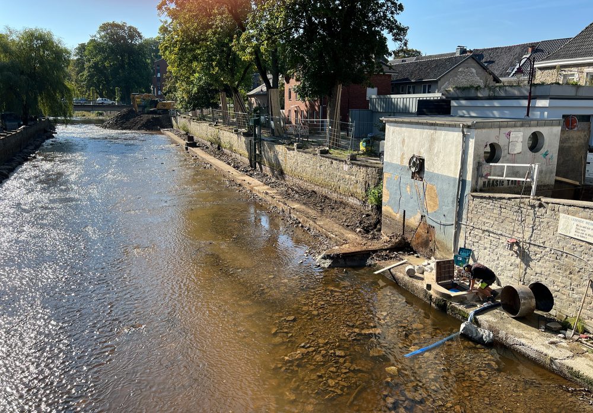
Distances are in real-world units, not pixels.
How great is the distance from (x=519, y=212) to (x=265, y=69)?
27.0 metres

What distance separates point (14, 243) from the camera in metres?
14.0

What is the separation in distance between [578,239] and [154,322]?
856 centimetres

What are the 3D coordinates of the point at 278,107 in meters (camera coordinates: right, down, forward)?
(-1.20, -6.58, 28.42)

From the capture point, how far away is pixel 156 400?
23.0 feet

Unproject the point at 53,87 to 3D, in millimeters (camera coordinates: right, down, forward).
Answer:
(-22100, -10821, 38844)

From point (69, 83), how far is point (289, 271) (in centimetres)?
3973

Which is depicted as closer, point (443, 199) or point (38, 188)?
point (443, 199)

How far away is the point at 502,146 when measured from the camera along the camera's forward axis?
10.2m

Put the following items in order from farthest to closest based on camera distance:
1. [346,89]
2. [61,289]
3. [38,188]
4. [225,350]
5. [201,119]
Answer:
[201,119]
[346,89]
[38,188]
[61,289]
[225,350]

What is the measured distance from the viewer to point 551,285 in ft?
27.3

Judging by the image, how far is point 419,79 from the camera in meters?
30.5

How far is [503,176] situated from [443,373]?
5.02m

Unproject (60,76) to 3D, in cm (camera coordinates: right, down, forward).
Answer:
(-2189, -1203, 3962)

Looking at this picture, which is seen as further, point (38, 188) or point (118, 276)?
point (38, 188)

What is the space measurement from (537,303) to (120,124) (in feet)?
202

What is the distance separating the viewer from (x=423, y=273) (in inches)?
423

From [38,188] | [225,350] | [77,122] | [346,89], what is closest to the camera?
[225,350]

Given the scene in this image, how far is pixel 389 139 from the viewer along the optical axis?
511 inches

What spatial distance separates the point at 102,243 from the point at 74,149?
27.8m

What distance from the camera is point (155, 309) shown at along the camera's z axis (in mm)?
9898

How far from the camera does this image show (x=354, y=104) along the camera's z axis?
3058 cm

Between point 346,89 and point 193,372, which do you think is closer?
point 193,372
